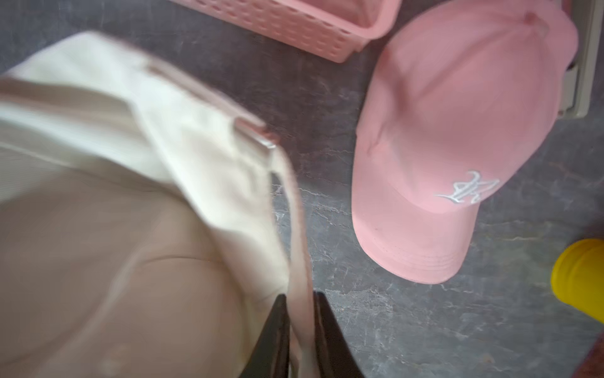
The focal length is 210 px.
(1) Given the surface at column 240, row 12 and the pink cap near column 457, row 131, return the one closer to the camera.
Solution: That would be the pink cap near column 457, row 131.
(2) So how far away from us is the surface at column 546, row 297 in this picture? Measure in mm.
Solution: It's 304 mm away.
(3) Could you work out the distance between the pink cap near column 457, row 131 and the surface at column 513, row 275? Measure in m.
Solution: Roughly 0.271 m in a straight line.
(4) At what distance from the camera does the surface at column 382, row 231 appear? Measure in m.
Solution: Somewhere near 0.243 m.
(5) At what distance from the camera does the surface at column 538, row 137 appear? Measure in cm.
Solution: I'd say 16.7 cm.
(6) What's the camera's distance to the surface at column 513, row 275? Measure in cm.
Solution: About 29.5 cm.
